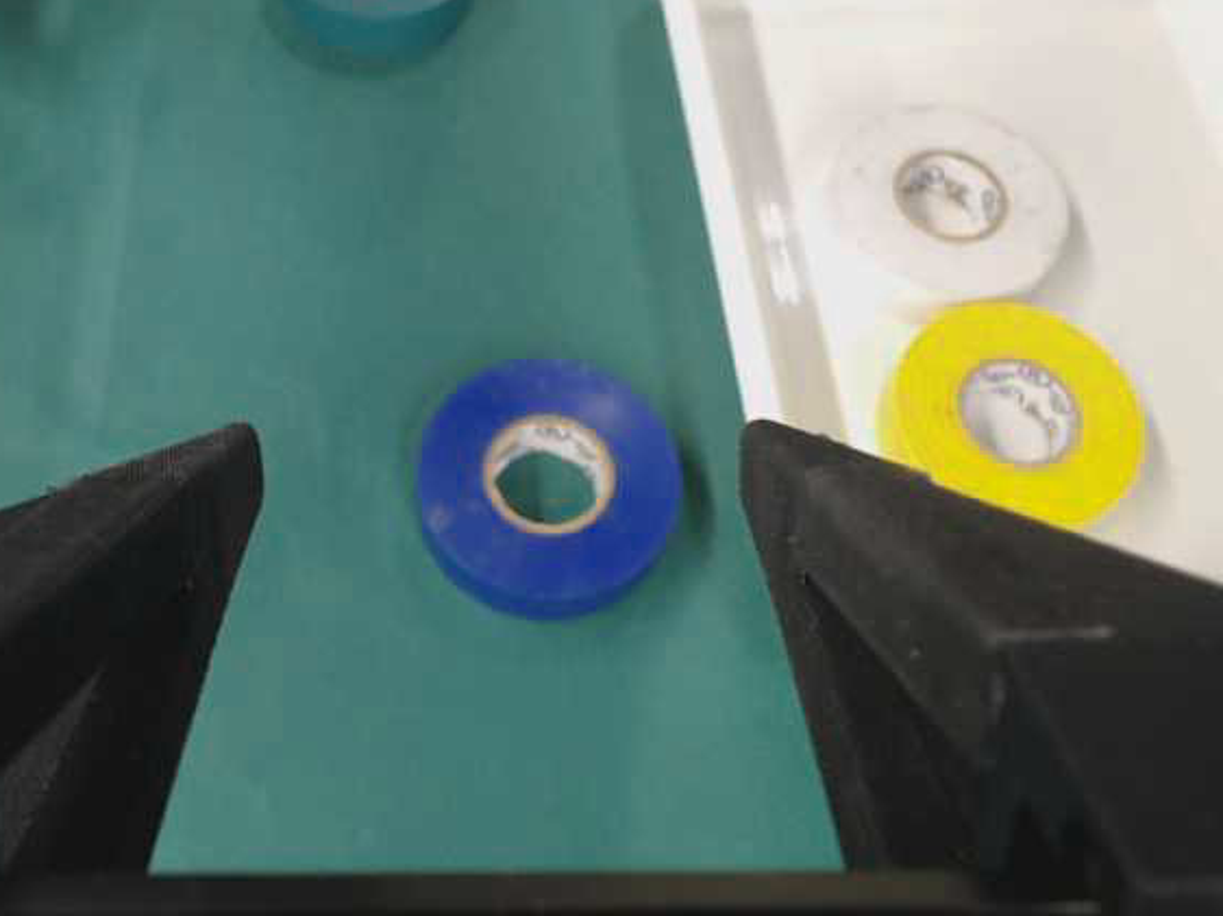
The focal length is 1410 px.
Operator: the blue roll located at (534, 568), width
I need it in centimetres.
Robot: 7.2 cm
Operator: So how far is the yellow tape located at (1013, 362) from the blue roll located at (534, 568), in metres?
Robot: 0.158 m
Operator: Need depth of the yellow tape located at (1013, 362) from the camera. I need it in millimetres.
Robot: 418 mm
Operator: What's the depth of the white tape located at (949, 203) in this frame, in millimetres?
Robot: 459 mm
